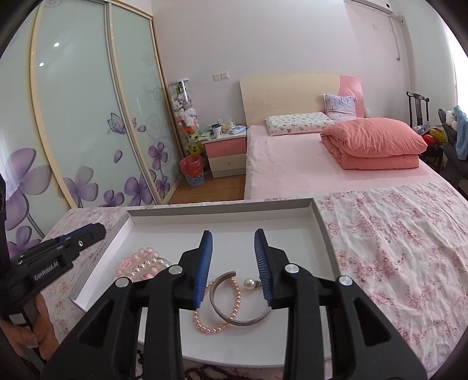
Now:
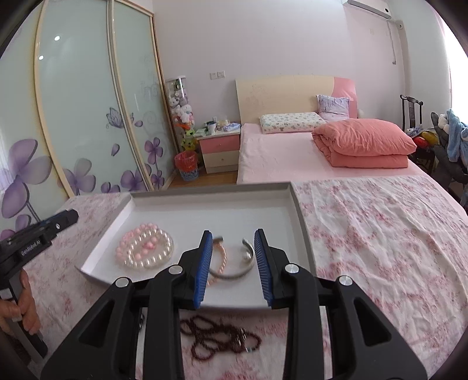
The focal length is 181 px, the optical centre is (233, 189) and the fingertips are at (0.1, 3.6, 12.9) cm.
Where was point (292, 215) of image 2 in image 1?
[316, 238]
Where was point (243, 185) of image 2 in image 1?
[258, 202]
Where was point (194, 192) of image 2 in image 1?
[199, 209]
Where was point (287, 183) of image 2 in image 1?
[309, 199]
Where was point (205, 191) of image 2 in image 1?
[212, 208]
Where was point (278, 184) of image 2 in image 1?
[298, 200]
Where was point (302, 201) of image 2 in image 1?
[325, 219]
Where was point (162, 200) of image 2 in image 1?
[163, 219]
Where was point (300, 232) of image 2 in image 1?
[327, 259]
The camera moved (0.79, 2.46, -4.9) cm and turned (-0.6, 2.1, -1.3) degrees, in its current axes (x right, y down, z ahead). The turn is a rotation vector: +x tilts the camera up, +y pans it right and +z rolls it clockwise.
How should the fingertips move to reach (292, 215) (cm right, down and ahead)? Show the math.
In image 1: (316, 238)
Lens distortion: too large to triangulate
Depth ~ 25.9 cm
Right of the camera ~ 8.9 cm
Down from the camera ~ 3.9 cm
From the fingertips = (right, down, depth) - fingertips = (8.9, 3.9, 25.9) - (0.1, 3.6, 12.9) = (8.8, 0.3, 13.0) cm
Between the fingers? no
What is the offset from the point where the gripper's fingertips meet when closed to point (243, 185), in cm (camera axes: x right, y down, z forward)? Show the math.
In image 1: (258, 202)
Lens distortion: small
With the camera's turn undone = (258, 202) rotated by (0.6, -2.1, 1.3) degrees = (251, 201)
Shift in y = 201 - 185 = 16 px
Pixels from centre = 201 - 189 = 12 px
Depth = (focal length * move down - pixels from centre * move ahead) / shift = (181 * 2.46 - 12 * (-4.9)) / 16 = (445.26 - (-58.8)) / 16 = 504.06 / 16 = 31.5 cm
Right of the camera = (x - centre x) * depth / focal length = (243 - 233) * 31.5 / 181 = 1.7 cm
Down from the camera = (y - centre y) * depth / focal length = (185 - 189) * 31.5 / 181 = -0.7 cm
From the fingertips = (right, down, depth) - fingertips = (1.7, -0.7, 31.5) - (0.1, 3.6, 12.9) = (1.6, -4.3, 18.6) cm
Between the fingers? no
